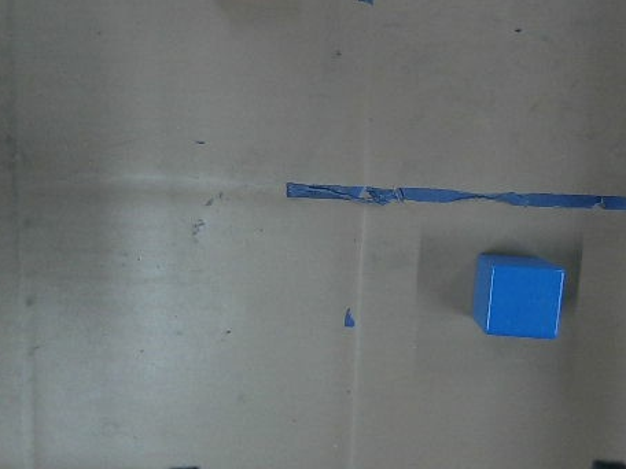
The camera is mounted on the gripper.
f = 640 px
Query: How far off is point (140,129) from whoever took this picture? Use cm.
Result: Around 47.4 cm.
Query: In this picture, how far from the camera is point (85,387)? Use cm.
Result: It's about 49.9 cm away.
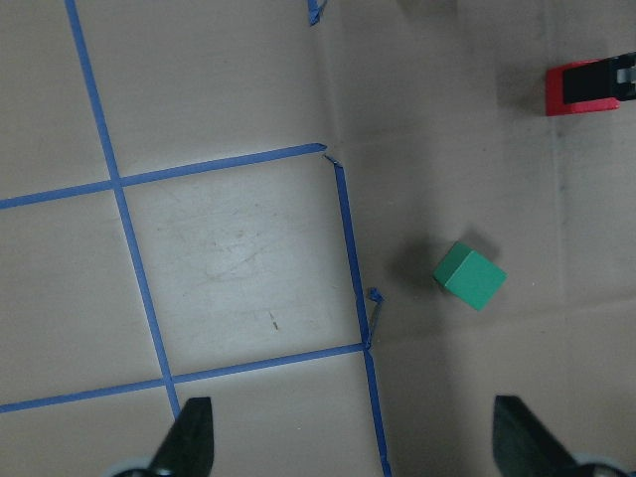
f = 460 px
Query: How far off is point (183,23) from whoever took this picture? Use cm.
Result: Around 46.8 cm.
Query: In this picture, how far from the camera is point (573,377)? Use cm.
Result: It's about 56.6 cm away.
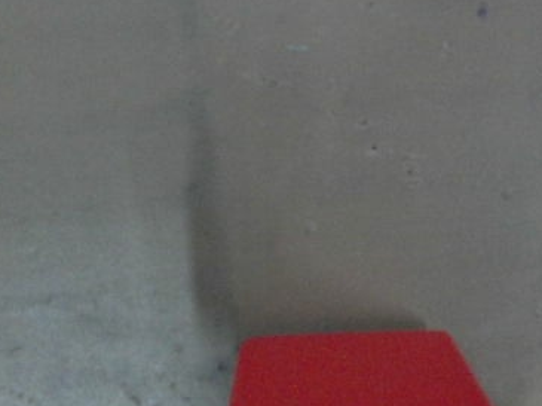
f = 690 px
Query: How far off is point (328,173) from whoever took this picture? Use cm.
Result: Around 16.0 cm.
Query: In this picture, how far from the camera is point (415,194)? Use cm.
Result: It's about 16.0 cm away.
